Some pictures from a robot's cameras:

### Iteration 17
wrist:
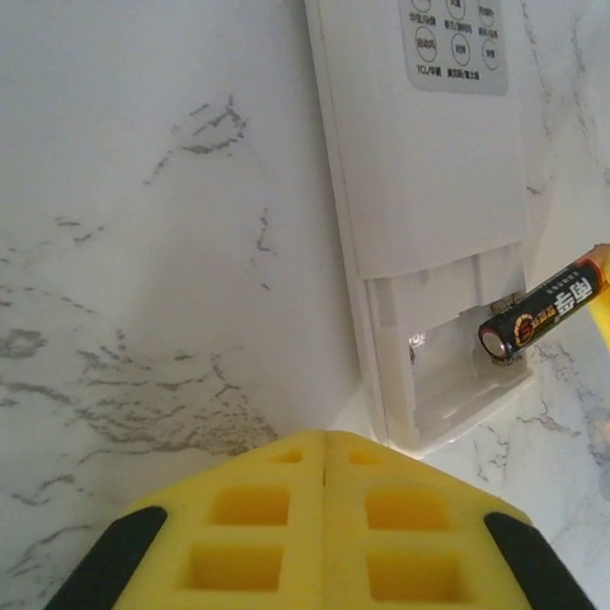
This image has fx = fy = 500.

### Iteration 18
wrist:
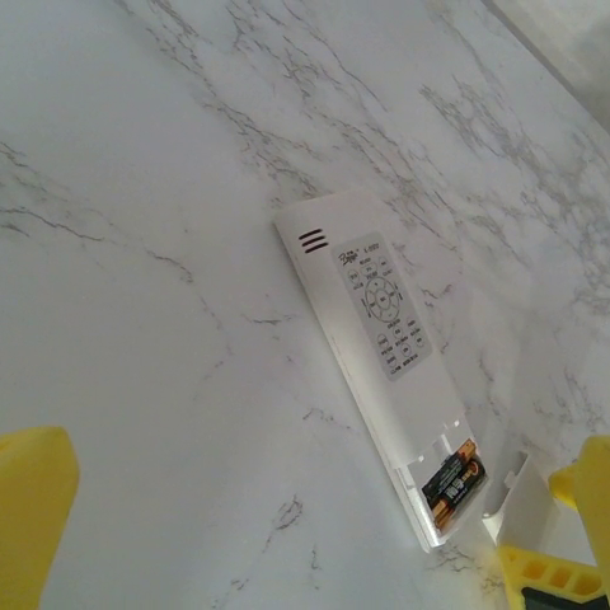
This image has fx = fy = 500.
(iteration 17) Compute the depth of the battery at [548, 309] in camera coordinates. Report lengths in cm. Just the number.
11.6
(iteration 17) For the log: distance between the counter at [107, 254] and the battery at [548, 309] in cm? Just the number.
9.5
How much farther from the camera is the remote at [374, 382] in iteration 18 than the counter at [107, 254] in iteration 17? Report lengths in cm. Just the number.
12.9
